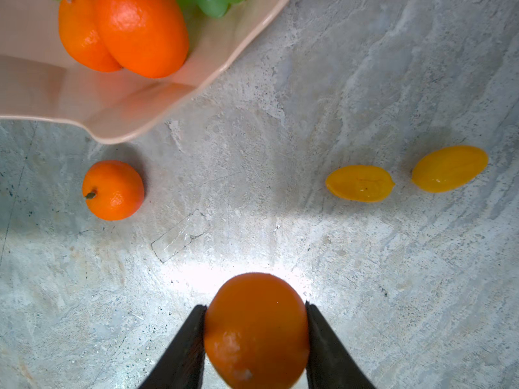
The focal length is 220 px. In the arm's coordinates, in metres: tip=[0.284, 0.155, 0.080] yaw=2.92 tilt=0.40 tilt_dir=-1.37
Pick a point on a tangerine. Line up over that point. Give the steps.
Tangerine: at (257, 331)
Where the gripper would land: (251, 316)
Gap right in the picture ≈ 0.005 m
Gap up in the picture ≈ 0.008 m (as if seen from straight overhead; perspective puts the point's pixel below the landing spot)
Picture right, in the arm's axes = (cos(yaw), sin(yaw)) = (cos(2.92), sin(2.92)) = (-0.976, 0.220)
Picture up, in the arm's axes = (-sin(yaw), cos(yaw)) = (-0.220, -0.976)
Move = gap right × picture right + gap up × picture up = 0.005 × (-0.976, 0.220) + 0.008 × (-0.220, -0.976) = (-0.007, -0.007) m
New position = tip + move = (0.284, 0.155) + (-0.007, -0.007) = (0.277, 0.148) m
Distance to move = √((-0.007)² + (-0.007)²) = 0.010 m
Lined up to begin with (within 0.02 m)? 0.010 < 0.02, so yes
